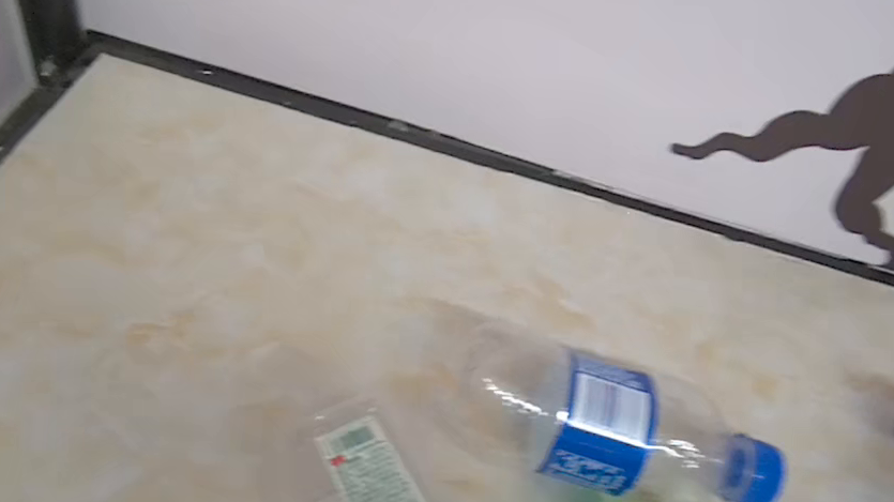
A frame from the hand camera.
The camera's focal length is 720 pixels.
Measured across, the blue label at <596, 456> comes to 4.0 cm.
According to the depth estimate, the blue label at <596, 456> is 32.3 cm from the camera.
